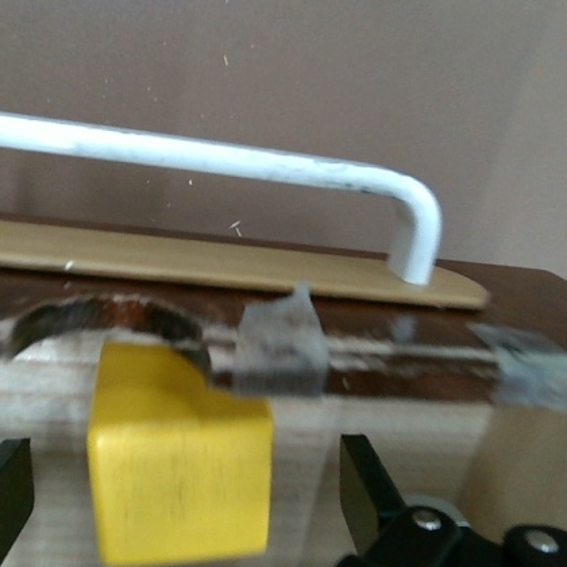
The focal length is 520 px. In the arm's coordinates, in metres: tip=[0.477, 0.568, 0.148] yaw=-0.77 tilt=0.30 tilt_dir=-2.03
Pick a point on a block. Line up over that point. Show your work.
Block: at (180, 473)
Going straight down, the gripper lands at: (187, 446)
Gap right in the picture ≈ -0.003 m
Gap up in the picture ≈ 0.015 m (measured in the arm's xy plane; from this camera angle, the point appears below the landing spot)
Picture right, in the arm's axes = (cos(yaw), sin(yaw)) = (cos(-0.77), sin(-0.77)) = (0.718, -0.696)
Picture up, in the arm's axes = (-sin(yaw), cos(yaw)) = (0.696, 0.718)
Move = gap right * picture right + gap up * picture up = -0.003 * (0.718, -0.696) + 0.015 * (0.696, 0.718) = (0.008, 0.013) m
Goal = tip + move = (0.477, 0.568) + (0.008, 0.013) = (0.485, 0.581) m
Length of the move = sqrt(0.008^2 + 0.013^2) = 0.015 m
Lined up to begin with (within 0.02 m)? 0.015 < 0.02, so yes
